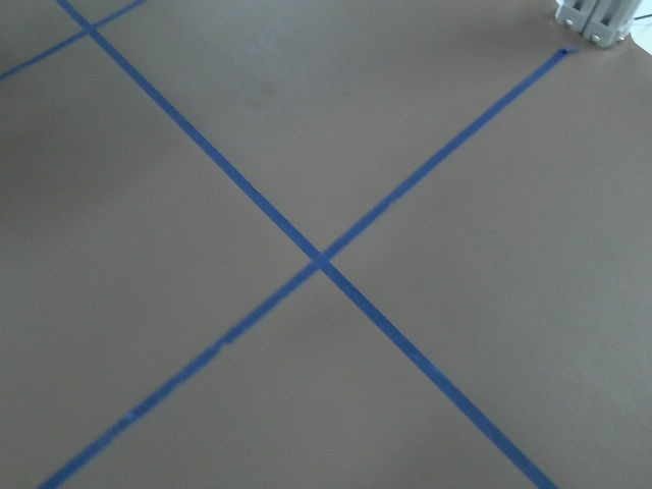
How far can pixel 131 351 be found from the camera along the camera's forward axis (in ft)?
1.20

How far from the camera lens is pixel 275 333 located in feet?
1.21

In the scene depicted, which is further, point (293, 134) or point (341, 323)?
point (293, 134)

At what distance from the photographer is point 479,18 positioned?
520 mm

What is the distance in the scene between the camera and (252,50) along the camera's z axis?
1.687 ft

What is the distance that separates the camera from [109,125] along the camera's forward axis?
47.4cm

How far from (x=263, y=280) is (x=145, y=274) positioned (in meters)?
0.10

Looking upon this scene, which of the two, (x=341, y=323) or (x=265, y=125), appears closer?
(x=341, y=323)

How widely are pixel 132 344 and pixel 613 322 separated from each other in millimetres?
371

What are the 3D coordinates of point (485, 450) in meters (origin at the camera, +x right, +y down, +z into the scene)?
(0.109, 0.143, 0.323)

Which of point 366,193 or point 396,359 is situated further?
point 366,193

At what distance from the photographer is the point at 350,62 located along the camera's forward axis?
49.9cm

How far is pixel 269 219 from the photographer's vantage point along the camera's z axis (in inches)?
16.35

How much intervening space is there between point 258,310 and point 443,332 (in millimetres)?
146

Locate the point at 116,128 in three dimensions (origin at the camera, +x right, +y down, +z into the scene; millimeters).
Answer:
(-211, -114, 472)

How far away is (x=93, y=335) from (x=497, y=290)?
323 millimetres

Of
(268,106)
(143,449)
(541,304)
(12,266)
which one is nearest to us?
(143,449)

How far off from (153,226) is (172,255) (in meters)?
0.04

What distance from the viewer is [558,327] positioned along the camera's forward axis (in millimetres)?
360

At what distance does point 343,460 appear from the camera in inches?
12.75

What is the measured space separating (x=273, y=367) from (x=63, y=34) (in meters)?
0.47

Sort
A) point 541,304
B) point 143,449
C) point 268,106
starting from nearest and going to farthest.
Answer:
point 143,449 → point 541,304 → point 268,106

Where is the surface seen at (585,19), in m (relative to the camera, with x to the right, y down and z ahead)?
(0.263, -0.228, 0.479)
